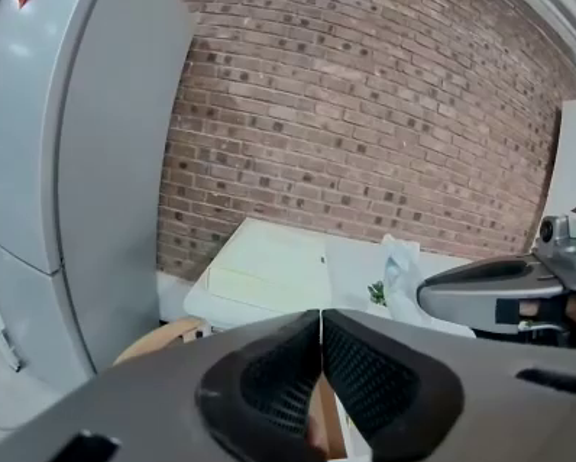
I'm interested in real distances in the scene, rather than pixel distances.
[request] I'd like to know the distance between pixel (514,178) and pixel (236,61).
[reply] 1649 mm.
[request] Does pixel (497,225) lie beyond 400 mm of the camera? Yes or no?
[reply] Yes.
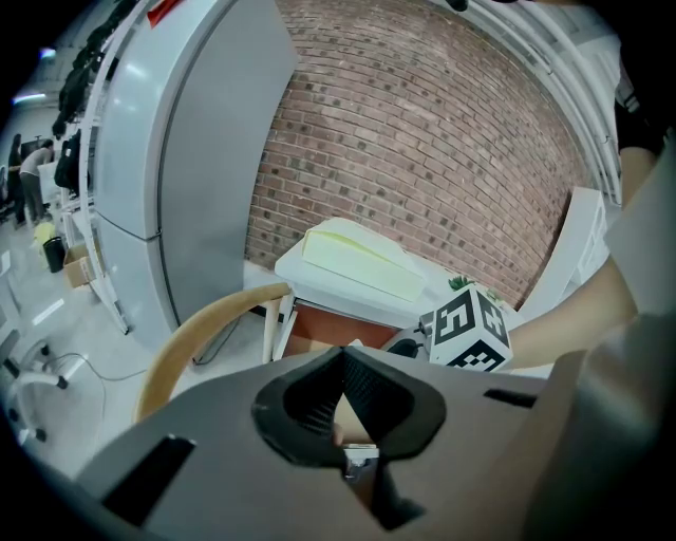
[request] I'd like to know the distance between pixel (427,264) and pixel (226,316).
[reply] 878 mm.
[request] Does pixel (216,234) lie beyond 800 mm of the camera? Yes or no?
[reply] No.
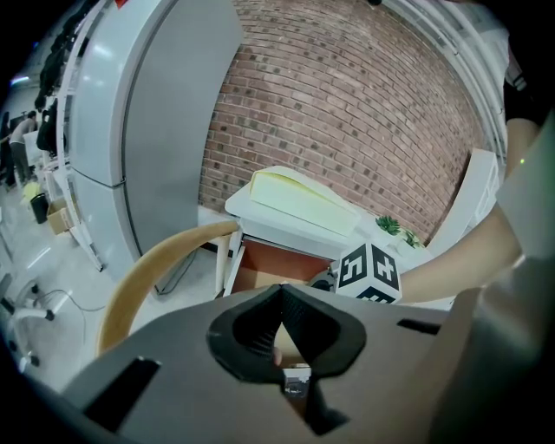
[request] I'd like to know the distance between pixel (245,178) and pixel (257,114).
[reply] 389 mm.
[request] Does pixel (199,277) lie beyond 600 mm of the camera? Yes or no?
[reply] Yes.
